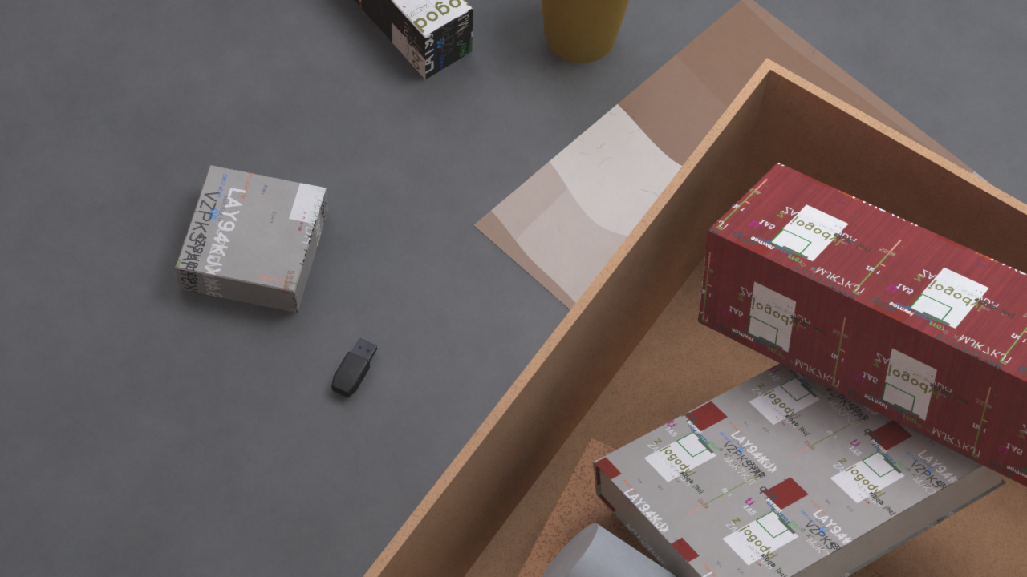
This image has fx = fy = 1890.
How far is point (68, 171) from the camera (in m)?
1.194
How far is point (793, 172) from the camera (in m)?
1.018
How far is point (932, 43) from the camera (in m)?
1.268
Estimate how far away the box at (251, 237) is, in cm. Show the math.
Actual size ≈ 7.8 cm
Edges: (189, 225), (316, 251)
Size in pixels = sqrt((316 - 189)^2 + (251 - 225)^2) = 130 px
Depth = focal length * actual size / size in pixels = 1890 * 7.8 / 130 = 113.4 cm
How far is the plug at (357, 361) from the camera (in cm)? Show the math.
Actual size ≈ 3.8 cm
Edges: (338, 394), (369, 342)
Size in pixels = sqrt((369 - 338)^2 + (394 - 342)^2) = 61 px
Depth = focal length * actual size / size in pixels = 1890 * 3.8 / 61 = 117.7 cm
